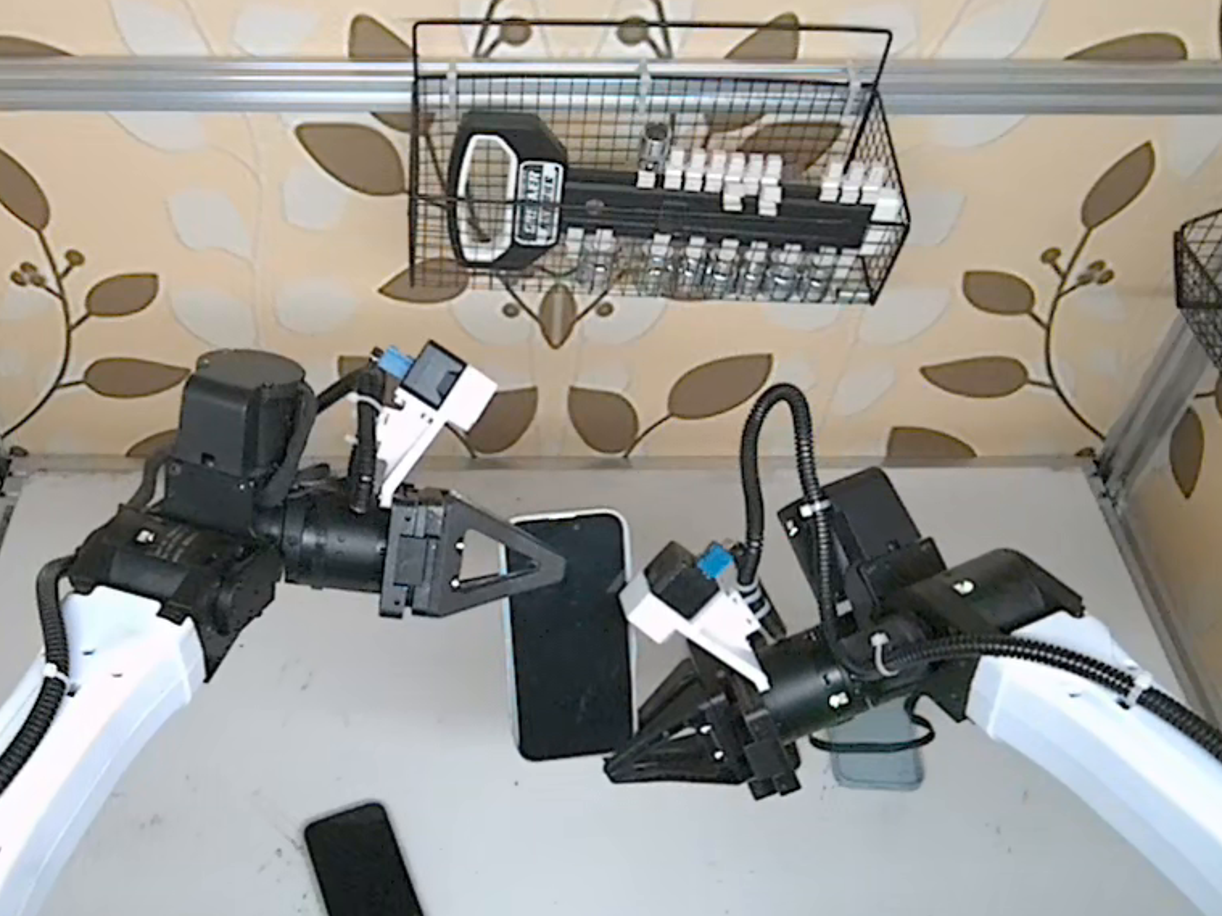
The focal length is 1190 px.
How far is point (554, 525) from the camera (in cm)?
66.8
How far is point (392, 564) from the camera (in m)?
0.619
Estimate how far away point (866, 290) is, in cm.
90.8
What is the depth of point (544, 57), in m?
0.923
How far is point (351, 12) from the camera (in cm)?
90.8
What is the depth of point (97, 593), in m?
0.555
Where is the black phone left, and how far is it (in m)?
(372, 903), 0.920 m
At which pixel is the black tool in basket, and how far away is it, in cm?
(516, 193), 84.7 cm
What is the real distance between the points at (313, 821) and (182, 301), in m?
0.500
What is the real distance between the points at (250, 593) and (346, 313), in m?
0.587
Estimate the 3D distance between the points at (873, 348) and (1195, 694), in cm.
43.9
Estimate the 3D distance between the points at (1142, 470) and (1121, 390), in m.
0.097
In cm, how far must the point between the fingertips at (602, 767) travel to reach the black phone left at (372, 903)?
29.1
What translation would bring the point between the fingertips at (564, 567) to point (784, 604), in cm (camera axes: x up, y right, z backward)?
-2.1, 13.3, -3.6
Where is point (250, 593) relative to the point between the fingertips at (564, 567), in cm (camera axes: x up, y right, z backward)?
-1.4, -16.2, 7.7
